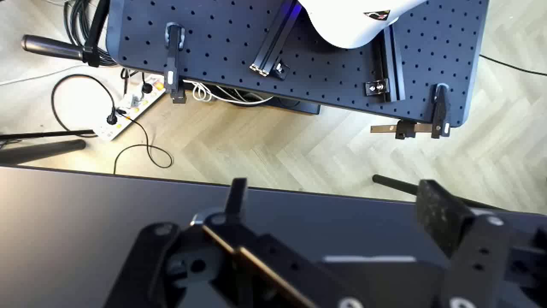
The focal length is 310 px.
The perforated board at pixel 230,42 — depth in centimetres? Don't use digits.

fifty-one centimetres

Answer this for the image: the spot at 60,136 closer to the camera than the spot at 362,163?

yes

Now find how far the perforated board at pixel 230,42 is from the spot at 222,49. (Unit: centimetres) Don't use digits.

two centimetres

Which one's further back, the spot at 468,125 or the spot at 79,88?

the spot at 468,125

How far away does the spot at 235,156 sit from the point where this was shot in centimetres? Don't use digits.

one hundred twenty-eight centimetres

How far away does the spot at 508,206 sit from the point where this was shot in centimetres? Don't use digits.

one hundred sixty-five centimetres

